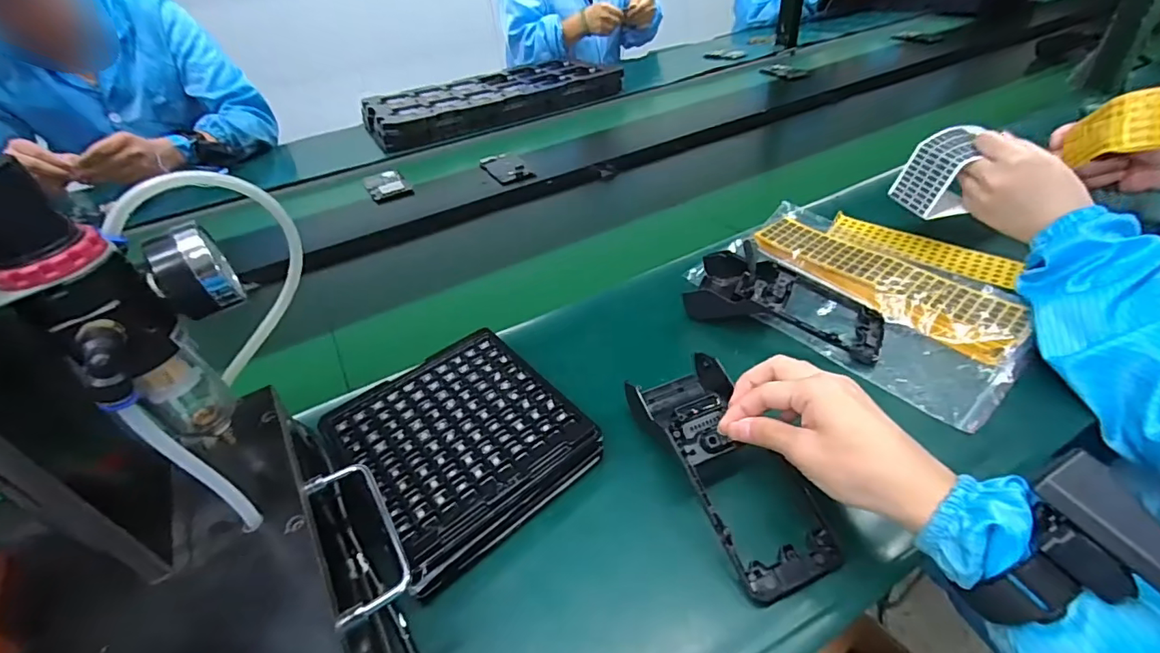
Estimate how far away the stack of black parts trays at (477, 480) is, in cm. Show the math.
Edges: (399, 540), (596, 425)
Actual span ≈ 18.2 cm
Apparent span = √((596 − 399)² + (540 − 425)²) = 228 px
Focal length ≈ 500 px
Distance = focal length × actual span / apparent span = 500 × 18.2 / 228 = 39.9 cm
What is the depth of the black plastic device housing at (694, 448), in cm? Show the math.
Edges: (677, 379), (807, 586)
Actual span ≈ 18.2 cm
Apparent span = √((807 − 677)² + (586 − 379)²) = 244 px
Distance = focal length × actual span / apparent span = 500 × 18.2 / 244 = 37.3 cm
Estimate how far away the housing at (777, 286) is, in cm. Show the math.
Edges: (683, 295), (882, 348)
Actual span ≈ 20.4 cm
Apparent span = √((882 − 683)² + (348 − 295)²) = 206 px
Distance = focal length × actual span / apparent span = 500 × 20.4 / 206 = 49.5 cm
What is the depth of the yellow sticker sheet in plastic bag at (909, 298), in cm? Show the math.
Edges: (755, 242), (1030, 321)
Actual span ≈ 29.7 cm
Apparent span = √((1030 − 755)² + (321 − 242)²) = 286 px
Distance = focal length × actual span / apparent span = 500 × 29.7 / 286 = 51.9 cm
